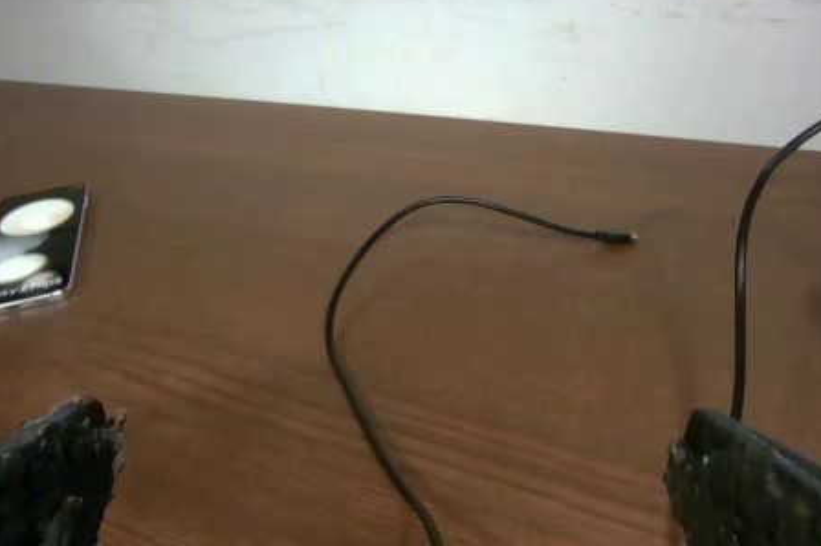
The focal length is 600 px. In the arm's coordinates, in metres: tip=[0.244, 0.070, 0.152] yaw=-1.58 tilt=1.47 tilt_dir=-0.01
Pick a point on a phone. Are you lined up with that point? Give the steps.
Phone: at (24, 262)
Going straight down, the gripper lands: below the image
Offset right in the image: about -0.283 m
Offset up in the image: about 0.286 m
Image right, in the arm's axes = (cos(yaw), sin(yaw)) = (cos(-1.58), sin(-1.58)) = (-0.009, -1.000)
Image up, in the arm's axes = (-sin(yaw), cos(yaw)) = (1.000, -0.009)
Move = offset right * image right + offset up * image up = -0.283 * (-0.009, -1.000) + 0.286 * (1.000, -0.009) = (0.289, 0.280) m
New position = tip + move = (0.244, 0.070) + (0.289, 0.280) = (0.533, 0.350) m
Distance to move = sqrt(0.289^2 + 0.280^2) = 0.402 m
Lined up (within 0.02 m)? 0.402 >= 0.02, so no
